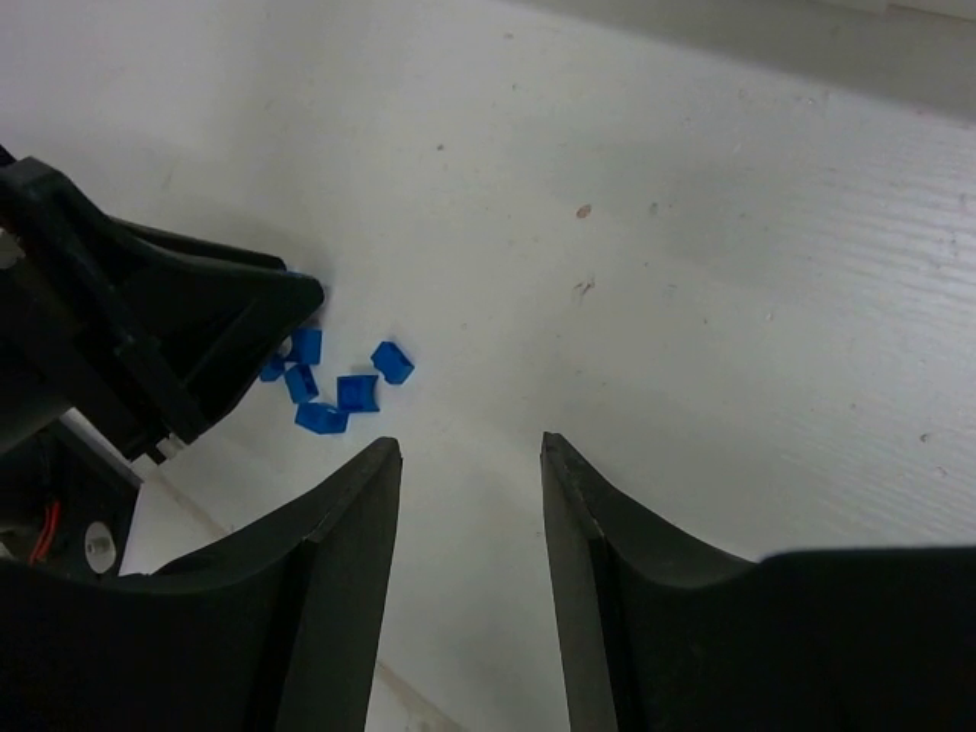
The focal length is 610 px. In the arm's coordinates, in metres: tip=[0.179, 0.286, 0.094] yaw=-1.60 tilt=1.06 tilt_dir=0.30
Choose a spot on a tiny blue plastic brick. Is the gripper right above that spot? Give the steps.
Tiny blue plastic brick: at (391, 362)
Where the gripper would land: (579, 441)
Offset right in the image ~ -0.077 m
Offset up in the image ~ 0.032 m
Image right, in the arm's axes = (cos(yaw), sin(yaw)) = (cos(-1.60), sin(-1.60)) = (-0.029, -1.000)
Image up, in the arm's axes = (-sin(yaw), cos(yaw)) = (1.000, -0.029)
Move = offset right * image right + offset up * image up = -0.077 * (-0.029, -1.000) + 0.032 * (1.000, -0.029) = (0.034, 0.076) m
Goal = tip + move = (0.179, 0.286) + (0.034, 0.076) = (0.213, 0.362) m
Length of the move = sqrt(0.034**2 + 0.076**2) = 0.083 m
Lined up (within 0.02 m)? 0.083 >= 0.02, so no
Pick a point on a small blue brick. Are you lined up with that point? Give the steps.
Small blue brick: at (299, 380)
Where the gripper would land: (579, 441)
Offset right in the image ~ -0.129 m
Offset up in the image ~ 0.027 m
Image right, in the arm's axes = (cos(yaw), sin(yaw)) = (cos(-1.60), sin(-1.60)) = (-0.029, -1.000)
Image up, in the arm's axes = (-sin(yaw), cos(yaw)) = (1.000, -0.029)
Move = offset right * image right + offset up * image up = -0.129 * (-0.029, -1.000) + 0.027 * (1.000, -0.029) = (0.031, 0.128) m
Goal = tip + move = (0.179, 0.286) + (0.031, 0.128) = (0.210, 0.414) m
Length of the move = sqrt(0.031**2 + 0.128**2) = 0.132 m
Lined up (within 0.02 m)? 0.132 >= 0.02, so no
